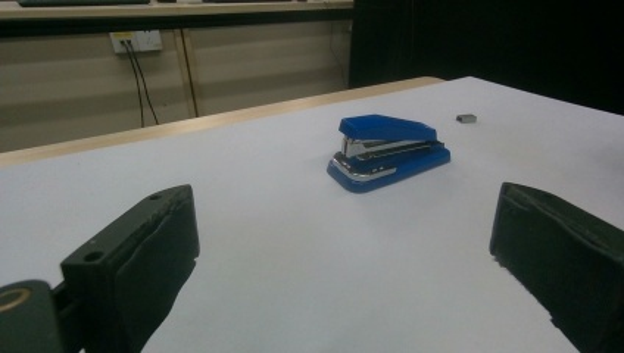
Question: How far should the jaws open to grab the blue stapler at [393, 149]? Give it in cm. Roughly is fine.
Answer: Approximately 7 centimetres.

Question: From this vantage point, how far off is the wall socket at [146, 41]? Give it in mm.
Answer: Approximately 1243 millimetres.

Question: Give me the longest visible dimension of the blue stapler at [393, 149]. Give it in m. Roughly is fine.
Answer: Approximately 0.11 metres.

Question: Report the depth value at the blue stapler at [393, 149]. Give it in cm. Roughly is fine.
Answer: Approximately 32 centimetres.

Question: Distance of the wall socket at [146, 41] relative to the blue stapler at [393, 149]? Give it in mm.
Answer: Approximately 1280 millimetres.

